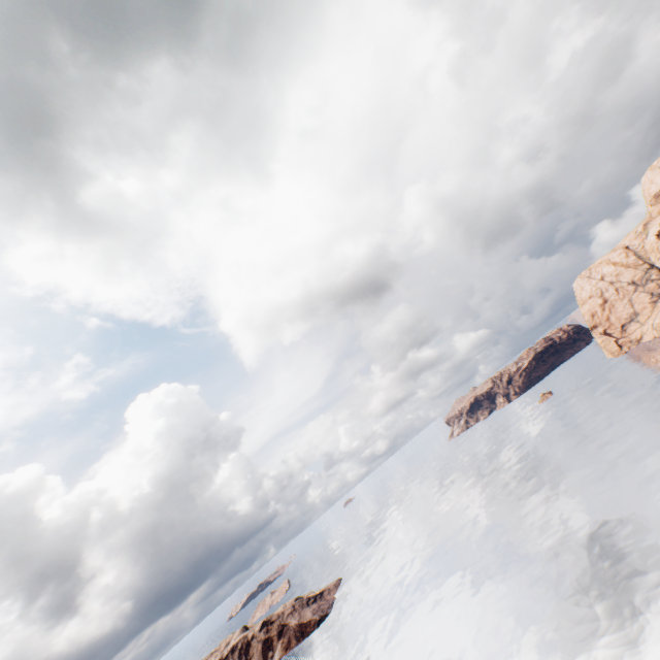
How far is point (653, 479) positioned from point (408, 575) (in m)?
56.3

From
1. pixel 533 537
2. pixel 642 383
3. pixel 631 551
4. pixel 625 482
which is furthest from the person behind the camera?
pixel 642 383

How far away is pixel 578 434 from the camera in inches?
3140

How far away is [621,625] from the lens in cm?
3309

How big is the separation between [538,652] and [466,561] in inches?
1203

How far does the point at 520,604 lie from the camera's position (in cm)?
4531

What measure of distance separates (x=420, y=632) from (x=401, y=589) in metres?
21.2

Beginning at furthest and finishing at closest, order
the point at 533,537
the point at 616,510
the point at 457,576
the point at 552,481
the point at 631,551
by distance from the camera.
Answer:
the point at 552,481 > the point at 457,576 > the point at 533,537 > the point at 616,510 > the point at 631,551

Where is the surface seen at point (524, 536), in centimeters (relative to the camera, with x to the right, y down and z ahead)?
(3457, 3677, 5869)

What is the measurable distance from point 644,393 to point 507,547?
47505mm

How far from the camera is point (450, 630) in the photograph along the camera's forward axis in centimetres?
5122

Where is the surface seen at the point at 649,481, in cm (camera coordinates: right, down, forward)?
(4655, 2203, 4812)

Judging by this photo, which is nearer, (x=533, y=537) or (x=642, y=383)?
(x=533, y=537)

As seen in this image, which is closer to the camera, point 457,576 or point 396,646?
point 396,646

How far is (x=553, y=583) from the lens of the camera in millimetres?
44438

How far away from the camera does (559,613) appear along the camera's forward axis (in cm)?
3959

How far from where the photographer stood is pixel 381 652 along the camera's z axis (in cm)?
5972

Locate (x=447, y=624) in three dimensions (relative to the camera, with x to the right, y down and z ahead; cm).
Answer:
(1883, 4737, 5309)

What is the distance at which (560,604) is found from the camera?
4050 centimetres

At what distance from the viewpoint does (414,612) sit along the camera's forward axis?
63438mm

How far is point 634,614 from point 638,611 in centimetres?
51

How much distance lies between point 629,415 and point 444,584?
5190 centimetres

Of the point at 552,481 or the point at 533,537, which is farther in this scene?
the point at 552,481
